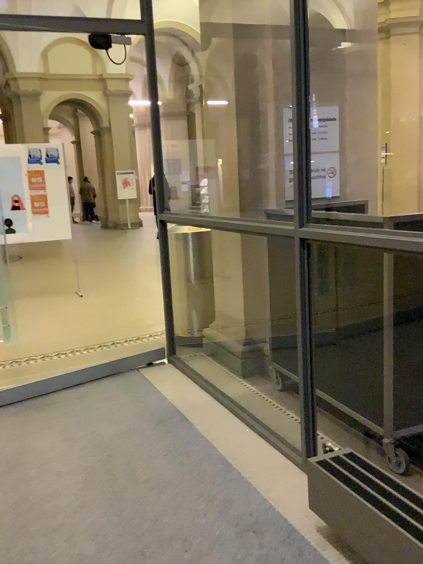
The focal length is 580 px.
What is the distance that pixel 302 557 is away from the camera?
212cm

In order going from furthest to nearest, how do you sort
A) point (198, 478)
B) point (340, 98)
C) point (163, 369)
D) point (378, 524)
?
point (163, 369), point (340, 98), point (198, 478), point (378, 524)

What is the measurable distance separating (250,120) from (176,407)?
1915mm

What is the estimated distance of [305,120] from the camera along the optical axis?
7.79ft

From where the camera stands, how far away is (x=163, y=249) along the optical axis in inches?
169

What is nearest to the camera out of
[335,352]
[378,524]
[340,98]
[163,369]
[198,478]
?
[378,524]

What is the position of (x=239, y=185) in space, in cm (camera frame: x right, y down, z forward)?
(19, -66, 399)

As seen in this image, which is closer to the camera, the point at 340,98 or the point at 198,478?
the point at 198,478

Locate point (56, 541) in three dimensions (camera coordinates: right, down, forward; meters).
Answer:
(-0.61, 1.03, 2.28)

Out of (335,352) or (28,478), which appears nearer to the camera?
(28,478)

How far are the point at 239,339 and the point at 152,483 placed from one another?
1654 mm

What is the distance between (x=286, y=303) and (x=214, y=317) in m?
1.01

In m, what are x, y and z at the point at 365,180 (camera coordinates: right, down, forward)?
(1.14, -0.75, 4.34)

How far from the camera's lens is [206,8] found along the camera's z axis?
413 cm

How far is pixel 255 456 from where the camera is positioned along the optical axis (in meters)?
2.89

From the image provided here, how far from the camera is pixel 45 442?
3173 millimetres

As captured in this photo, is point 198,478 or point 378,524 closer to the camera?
point 378,524

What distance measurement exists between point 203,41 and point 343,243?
2.62 m

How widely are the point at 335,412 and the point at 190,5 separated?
3125mm

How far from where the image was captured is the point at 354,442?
10.3 feet

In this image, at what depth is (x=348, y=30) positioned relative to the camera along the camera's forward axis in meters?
3.98

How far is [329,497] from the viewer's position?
2089 millimetres

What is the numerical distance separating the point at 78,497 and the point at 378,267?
5.63 feet
